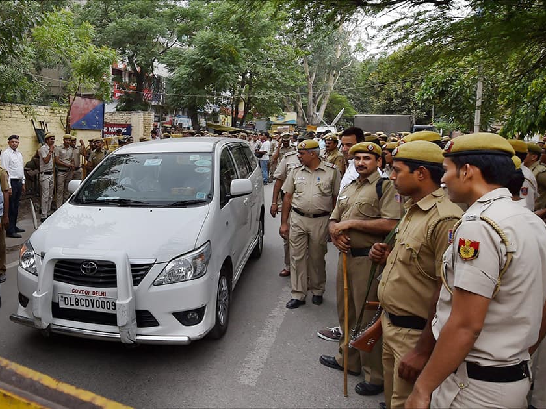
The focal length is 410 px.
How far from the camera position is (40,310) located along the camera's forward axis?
2.95m

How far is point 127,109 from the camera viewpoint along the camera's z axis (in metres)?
27.4

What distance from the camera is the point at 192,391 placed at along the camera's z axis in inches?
114

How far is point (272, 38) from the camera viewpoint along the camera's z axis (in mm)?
23725

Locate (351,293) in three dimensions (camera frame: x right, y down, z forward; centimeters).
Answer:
(64, 73, 334)

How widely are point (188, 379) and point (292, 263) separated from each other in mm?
1782

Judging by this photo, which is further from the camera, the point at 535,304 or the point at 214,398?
the point at 214,398

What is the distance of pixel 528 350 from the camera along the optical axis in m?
1.58

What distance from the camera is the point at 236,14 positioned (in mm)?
3285

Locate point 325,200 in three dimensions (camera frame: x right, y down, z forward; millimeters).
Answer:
(555, -38, 4354)

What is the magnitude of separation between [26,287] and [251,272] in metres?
2.89

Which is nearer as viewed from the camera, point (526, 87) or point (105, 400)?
point (105, 400)

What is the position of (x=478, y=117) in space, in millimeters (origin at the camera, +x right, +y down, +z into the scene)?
(5044, -2145, 10124)

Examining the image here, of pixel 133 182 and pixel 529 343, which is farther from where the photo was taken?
pixel 133 182

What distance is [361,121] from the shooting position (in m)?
21.0

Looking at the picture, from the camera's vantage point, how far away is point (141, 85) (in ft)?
93.1

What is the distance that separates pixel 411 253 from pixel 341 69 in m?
35.8

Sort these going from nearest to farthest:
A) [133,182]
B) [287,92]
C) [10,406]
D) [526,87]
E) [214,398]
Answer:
[10,406], [214,398], [133,182], [526,87], [287,92]

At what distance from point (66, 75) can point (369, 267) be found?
17713mm

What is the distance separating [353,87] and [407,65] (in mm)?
38253

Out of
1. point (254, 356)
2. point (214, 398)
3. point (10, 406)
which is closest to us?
point (10, 406)

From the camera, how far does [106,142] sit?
11970 mm

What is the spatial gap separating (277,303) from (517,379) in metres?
3.16
